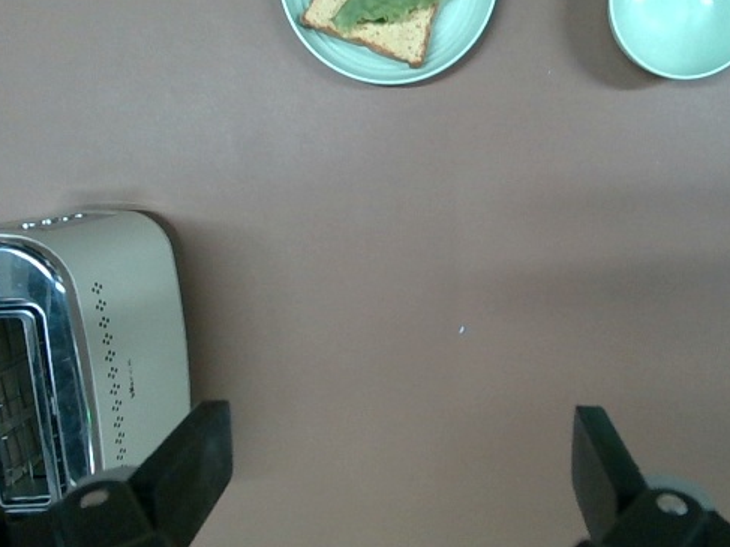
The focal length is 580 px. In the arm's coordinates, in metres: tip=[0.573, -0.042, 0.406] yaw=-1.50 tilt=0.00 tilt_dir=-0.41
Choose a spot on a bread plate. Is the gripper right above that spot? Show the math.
Bread plate: at (466, 9)
Spot straight below the gripper: (429, 246)
Offset right in the image ≈ 0.041 m
Offset up in the image ≈ 0.220 m
Image right, in the arm's axes = (cos(yaw), sin(yaw)) = (cos(-1.50), sin(-1.50)) = (0.071, -0.997)
Image up, in the arm's axes = (-sin(yaw), cos(yaw)) = (0.997, 0.071)
Move = offset right × image right + offset up × image up = 0.041 × (0.071, -0.997) + 0.220 × (0.997, 0.071) = (0.222, -0.025) m
Target = tip + move = (0.573, -0.042) + (0.222, -0.025) = (0.795, -0.067) m
Length of the move = √(0.222² + (-0.025)²) = 0.223 m
Lined up (within 0.02 m)? 0.223 ≥ 0.02, so no
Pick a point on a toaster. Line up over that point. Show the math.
Toaster: at (72, 352)
Spot straight below the gripper: (429, 246)
Offset right in the image ≈ -0.246 m
Offset up in the image ≈ -0.047 m
Image right, in the arm's axes = (cos(yaw), sin(yaw)) = (cos(-1.50), sin(-1.50)) = (0.071, -0.997)
Image up, in the arm's axes = (-sin(yaw), cos(yaw)) = (0.997, 0.071)
Move = offset right × image right + offset up × image up = -0.246 × (0.071, -0.997) + (-0.047) × (0.997, 0.071) = (-0.064, 0.242) m
Target = tip + move = (0.573, -0.042) + (-0.064, 0.242) = (0.509, 0.200) m
Length of the move = √((-0.064)² + 0.242²) = 0.250 m
Lined up already (within 0.02 m)? 0.250 ≥ 0.02, so no
